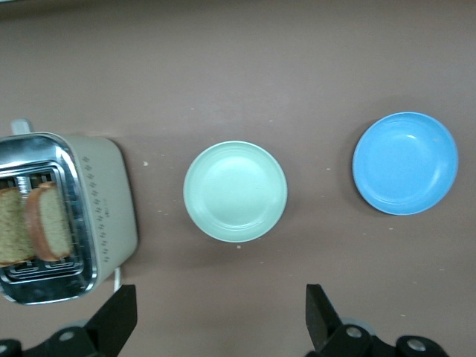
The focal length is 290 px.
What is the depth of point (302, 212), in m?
0.587
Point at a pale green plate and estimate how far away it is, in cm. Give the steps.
Location: (234, 190)
Endpoints: (198, 155), (271, 227)
Size in the image = √((271 - 198)² + (227 - 155)²) = 103 px
True size ≈ 20.1 cm
Depth = focal length · true size / size in the image = 290 · 20.1 / 103 = 56.6 cm
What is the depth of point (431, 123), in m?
0.546
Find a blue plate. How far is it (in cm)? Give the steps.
Location: (406, 164)
Endpoints: (352, 163), (458, 163)
Size in the image = 458 - 352 = 106 px
True size ≈ 20.0 cm
Depth = focal length · true size / size in the image = 290 · 20.0 / 106 = 54.7 cm
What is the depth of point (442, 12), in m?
0.542
